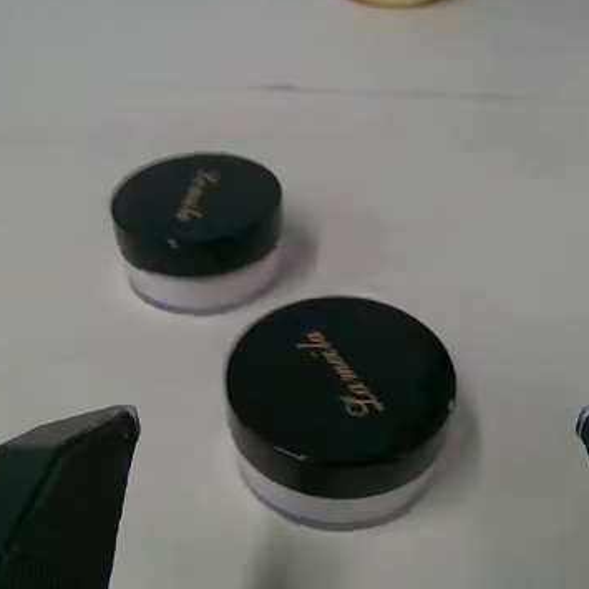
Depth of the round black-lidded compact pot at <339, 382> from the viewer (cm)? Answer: About 15.4 cm
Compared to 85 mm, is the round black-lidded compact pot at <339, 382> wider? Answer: No
